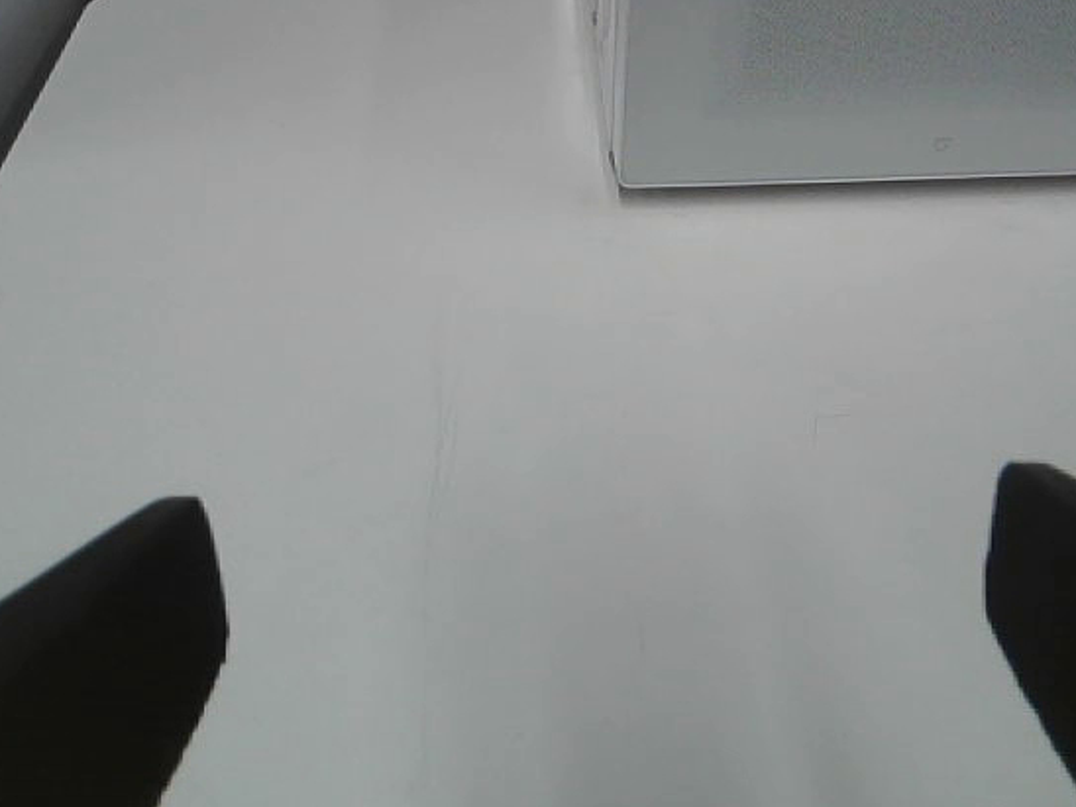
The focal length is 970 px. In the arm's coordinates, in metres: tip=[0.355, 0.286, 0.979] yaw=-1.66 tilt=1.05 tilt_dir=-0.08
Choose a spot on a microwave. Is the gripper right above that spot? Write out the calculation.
Microwave: at (929, 32)
Where the gripper would land: below the picture
Error right in the picture ~ 0.159 m
Error up in the picture ~ 0.358 m
Picture right, in the arm's axes = (cos(yaw), sin(yaw)) = (cos(-1.66), sin(-1.66)) = (-0.089, -0.996)
Picture up, in the arm's axes = (-sin(yaw), cos(yaw)) = (0.996, -0.089)
Move = error right * picture right + error up * picture up = 0.159 * (-0.089, -0.996) + 0.358 * (0.996, -0.089) = (0.342, -0.190) m
Target = tip + move = (0.355, 0.286) + (0.342, -0.190) = (0.697, 0.096) m
Distance to move = sqrt(0.342**2 + (-0.190)**2) = 0.391 m
Lined up (within 0.02 m)? 0.391 >= 0.02, so no
